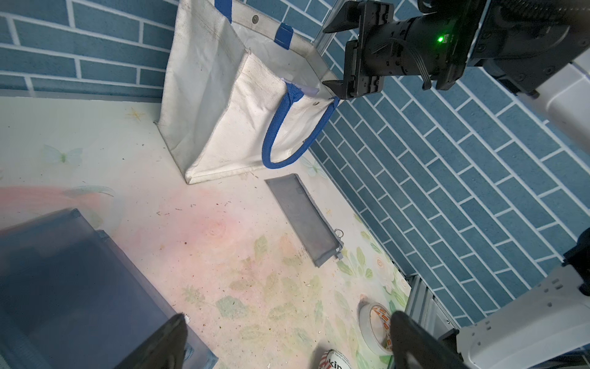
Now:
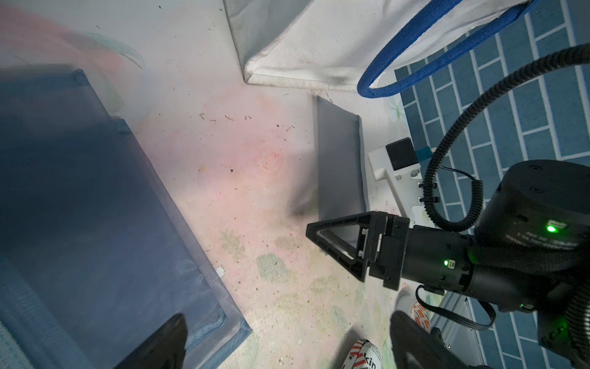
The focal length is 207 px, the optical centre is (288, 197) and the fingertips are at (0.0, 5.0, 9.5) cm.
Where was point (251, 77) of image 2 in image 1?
[190, 180]
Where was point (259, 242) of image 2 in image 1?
[216, 289]
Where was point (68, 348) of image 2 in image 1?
out of view
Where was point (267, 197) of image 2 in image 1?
[217, 254]
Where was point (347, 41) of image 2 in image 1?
[244, 144]
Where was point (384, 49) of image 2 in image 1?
[265, 140]
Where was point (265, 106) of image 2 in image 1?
[204, 194]
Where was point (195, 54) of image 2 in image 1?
[149, 178]
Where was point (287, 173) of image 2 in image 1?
[230, 234]
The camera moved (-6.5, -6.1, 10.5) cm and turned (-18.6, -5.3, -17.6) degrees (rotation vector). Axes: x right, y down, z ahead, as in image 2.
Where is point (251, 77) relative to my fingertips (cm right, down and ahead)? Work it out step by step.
In image 1: (190, 180)
Lens distortion: small
Corrected for the turn = (190, 180) rotated by (18.6, 5.3, 17.6) degrees = (224, 82)
Parallax in x = 224 - 251 = -27 px
Pixels from centre = 224 - 288 = -64 px
Depth = (focal length * move right - pixels from centre * move ahead) / parallax = (207 * (-6.5) - (-64) * 10.5) / (-27) = (-1345.5 - (-672)) / (-27) = -673.5 / (-27) = 24.9 cm
Right of the camera ~ -4.6 cm
Down from the camera ~ -13.6 cm
From the fingertips = (right, down, depth) - fingertips = (-4.6, -13.6, 24.9) - (0.0, 5.0, 9.5) = (-4.6, -18.6, 15.4) cm
Between the fingers? no
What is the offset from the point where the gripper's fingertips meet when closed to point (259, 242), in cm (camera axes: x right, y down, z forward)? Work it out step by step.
In image 1: (216, 289)
Lens distortion: small, but non-square pixels can throw off triangulation
Depth ~ 24.7 cm
Right of the camera ~ -3.5 cm
Down from the camera ~ 5.0 cm
From the fingertips = (right, down, depth) - fingertips = (-3.5, 5.0, 24.7) - (0.0, 5.0, 9.5) = (-3.5, 0.0, 15.2) cm
Between the fingers? no
